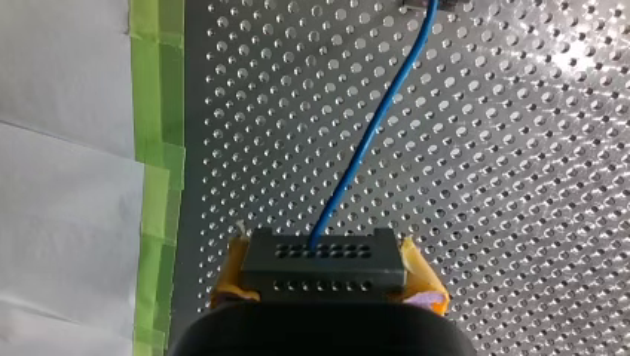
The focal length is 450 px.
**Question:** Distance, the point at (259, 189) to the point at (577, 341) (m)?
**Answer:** Estimated: 0.357 m.

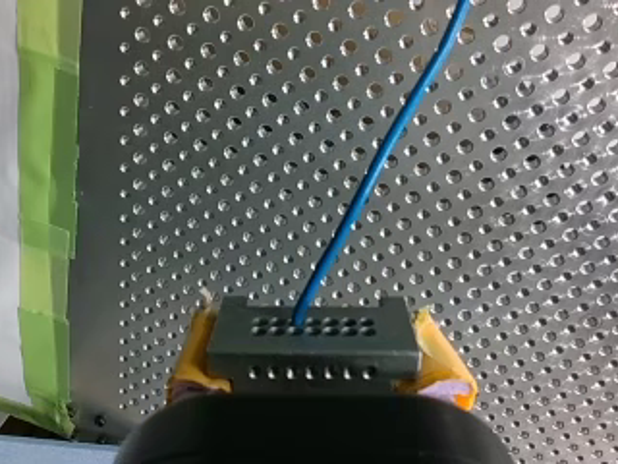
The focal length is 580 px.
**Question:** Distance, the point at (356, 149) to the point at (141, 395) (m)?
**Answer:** Estimated: 0.302 m.

